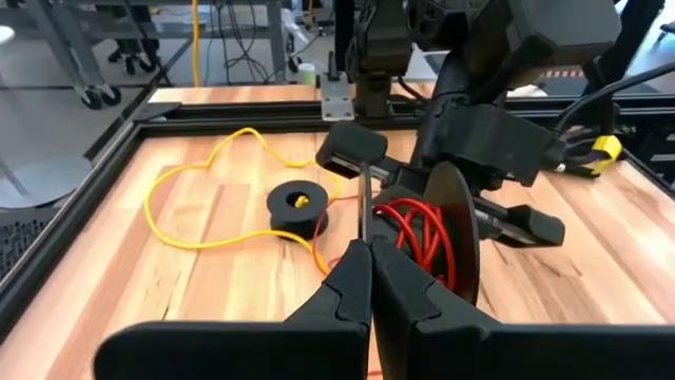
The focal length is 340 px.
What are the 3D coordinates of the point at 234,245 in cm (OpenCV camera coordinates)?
(-11.6, 5.7, 37.4)

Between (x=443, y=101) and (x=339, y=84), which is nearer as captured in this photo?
(x=443, y=101)

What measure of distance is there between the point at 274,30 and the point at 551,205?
1893 mm

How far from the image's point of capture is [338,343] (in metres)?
0.034

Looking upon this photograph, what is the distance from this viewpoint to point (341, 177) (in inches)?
18.36

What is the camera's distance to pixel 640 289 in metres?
0.333

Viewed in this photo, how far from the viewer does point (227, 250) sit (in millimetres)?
368

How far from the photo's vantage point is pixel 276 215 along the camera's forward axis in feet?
1.195

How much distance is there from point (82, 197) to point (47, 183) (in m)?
1.526

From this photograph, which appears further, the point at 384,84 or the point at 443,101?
the point at 384,84

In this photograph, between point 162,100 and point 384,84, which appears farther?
point 162,100

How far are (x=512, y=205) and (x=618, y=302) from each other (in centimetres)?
14.6

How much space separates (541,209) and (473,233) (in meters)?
0.361

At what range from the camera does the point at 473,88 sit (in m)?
0.247

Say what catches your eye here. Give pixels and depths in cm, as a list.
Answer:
- small black reel [435,234]: 13.6 cm

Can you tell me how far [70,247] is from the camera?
36.7 cm

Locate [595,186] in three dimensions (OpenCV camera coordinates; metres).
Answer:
(0.345, -0.010, 0.456)

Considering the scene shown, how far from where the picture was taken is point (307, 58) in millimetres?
2370
